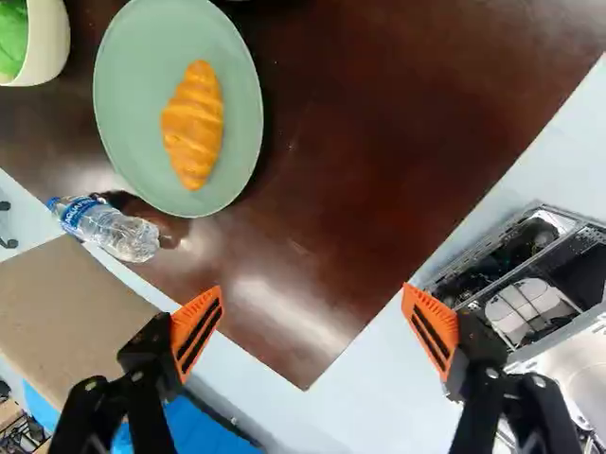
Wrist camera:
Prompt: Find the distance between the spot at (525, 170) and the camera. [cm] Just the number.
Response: 80.2

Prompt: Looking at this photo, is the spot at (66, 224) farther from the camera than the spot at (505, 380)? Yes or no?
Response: yes

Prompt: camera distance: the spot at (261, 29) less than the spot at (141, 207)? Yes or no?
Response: yes

